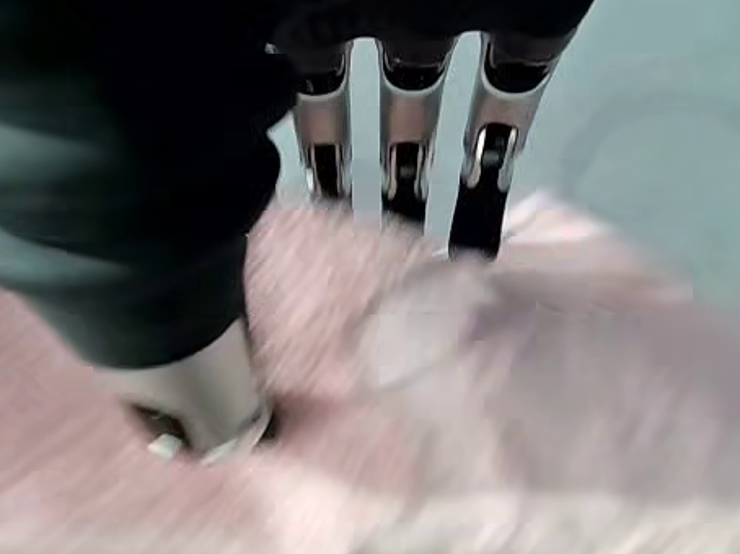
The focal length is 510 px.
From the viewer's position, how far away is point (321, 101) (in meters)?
0.130

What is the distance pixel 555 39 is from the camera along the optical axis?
4.19 inches

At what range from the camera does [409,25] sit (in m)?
0.075

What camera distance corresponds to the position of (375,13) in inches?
2.79

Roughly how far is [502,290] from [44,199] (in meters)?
0.138

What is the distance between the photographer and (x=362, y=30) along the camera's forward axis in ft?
0.251

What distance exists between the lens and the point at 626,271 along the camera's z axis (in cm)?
25.2

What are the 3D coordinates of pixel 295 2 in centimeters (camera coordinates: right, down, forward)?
(-0.8, -3.1, 6.0)

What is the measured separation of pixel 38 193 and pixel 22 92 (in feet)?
0.039

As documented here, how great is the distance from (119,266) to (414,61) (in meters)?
0.089

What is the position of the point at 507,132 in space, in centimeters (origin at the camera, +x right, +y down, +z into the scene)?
(3.7, -3.9, 14.5)

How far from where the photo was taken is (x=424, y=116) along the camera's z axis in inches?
5.66

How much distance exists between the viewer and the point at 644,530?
0.543ft

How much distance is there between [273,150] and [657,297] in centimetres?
21.9

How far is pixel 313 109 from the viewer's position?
131mm

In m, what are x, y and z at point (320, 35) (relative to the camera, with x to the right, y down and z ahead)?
(-0.007, -0.034, 0.076)
